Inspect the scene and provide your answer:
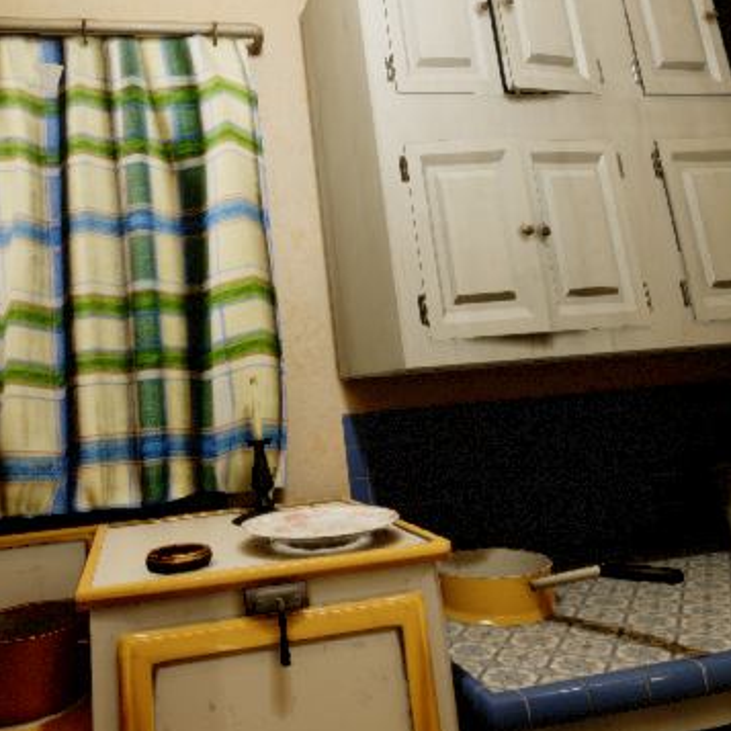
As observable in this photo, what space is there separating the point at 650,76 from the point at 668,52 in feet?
0.31

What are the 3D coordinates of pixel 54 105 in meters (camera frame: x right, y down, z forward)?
(-0.85, -0.71, 1.60)

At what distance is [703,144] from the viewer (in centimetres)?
169

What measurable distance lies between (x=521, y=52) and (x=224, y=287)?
0.92 m

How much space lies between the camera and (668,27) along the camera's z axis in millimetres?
1694

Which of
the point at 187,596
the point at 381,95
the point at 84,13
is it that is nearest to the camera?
the point at 187,596

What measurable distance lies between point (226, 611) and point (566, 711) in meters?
0.58

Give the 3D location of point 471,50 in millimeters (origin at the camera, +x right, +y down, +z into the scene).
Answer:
(251, -756, 1522)

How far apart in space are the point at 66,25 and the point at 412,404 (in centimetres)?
141

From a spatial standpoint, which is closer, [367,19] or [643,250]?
[367,19]

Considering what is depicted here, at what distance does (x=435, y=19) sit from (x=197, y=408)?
1114 mm

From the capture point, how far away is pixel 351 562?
1157 mm

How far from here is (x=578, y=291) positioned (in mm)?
1538

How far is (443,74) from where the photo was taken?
149 centimetres

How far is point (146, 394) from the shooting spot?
5.23 ft

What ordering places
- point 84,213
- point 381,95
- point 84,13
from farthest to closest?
point 84,13, point 84,213, point 381,95

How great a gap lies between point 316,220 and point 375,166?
447 mm

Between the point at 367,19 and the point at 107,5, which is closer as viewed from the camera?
the point at 367,19

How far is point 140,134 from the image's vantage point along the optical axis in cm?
161

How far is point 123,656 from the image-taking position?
3.38 feet

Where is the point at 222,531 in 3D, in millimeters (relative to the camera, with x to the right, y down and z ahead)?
(-320, 348, 1463)

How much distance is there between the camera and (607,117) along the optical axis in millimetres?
1621

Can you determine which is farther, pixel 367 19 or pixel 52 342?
pixel 52 342
